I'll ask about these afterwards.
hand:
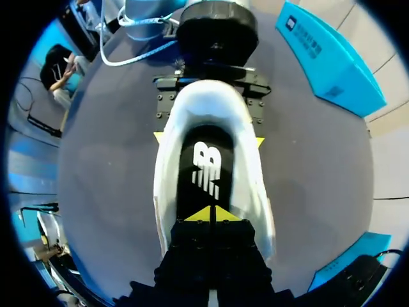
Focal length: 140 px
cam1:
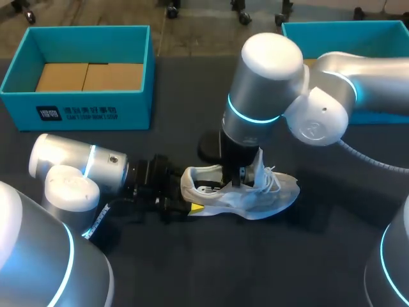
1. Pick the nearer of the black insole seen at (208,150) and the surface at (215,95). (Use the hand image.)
the surface at (215,95)
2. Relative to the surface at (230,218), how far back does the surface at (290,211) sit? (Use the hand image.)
0.08 m
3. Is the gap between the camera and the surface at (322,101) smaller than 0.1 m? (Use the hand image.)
nope
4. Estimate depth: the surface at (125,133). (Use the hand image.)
0.19 m
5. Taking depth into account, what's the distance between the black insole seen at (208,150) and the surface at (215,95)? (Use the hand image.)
0.07 m
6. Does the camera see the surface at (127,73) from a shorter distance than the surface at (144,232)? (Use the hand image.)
nope
